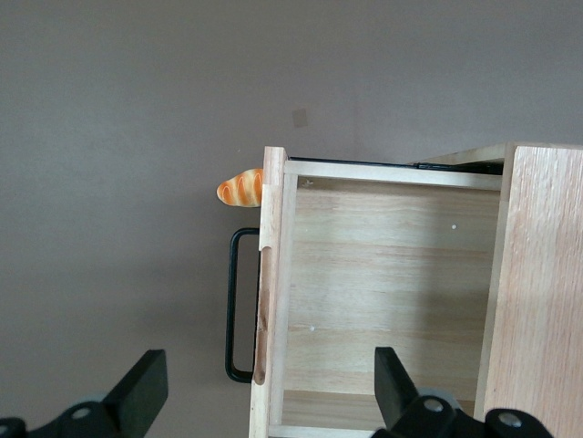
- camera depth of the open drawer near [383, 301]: 42.5 centimeters
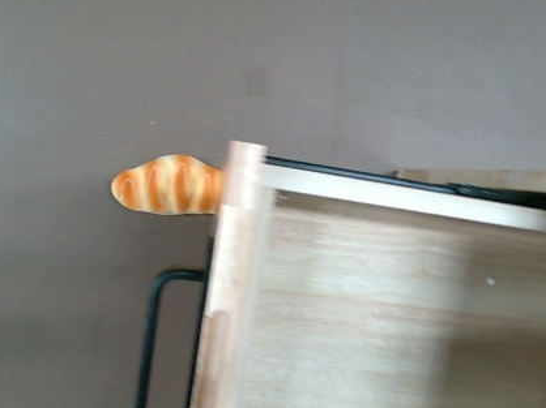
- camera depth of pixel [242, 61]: 55.9 centimeters
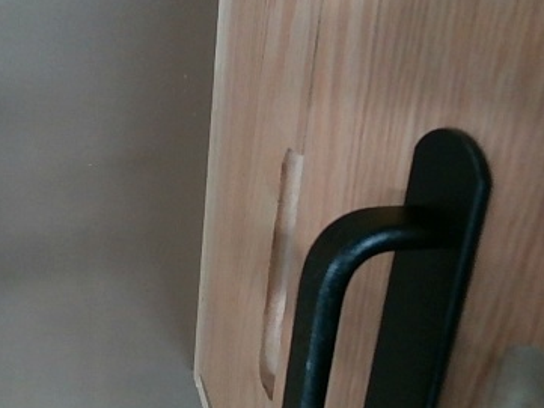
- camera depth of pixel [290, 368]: 16.4 centimeters
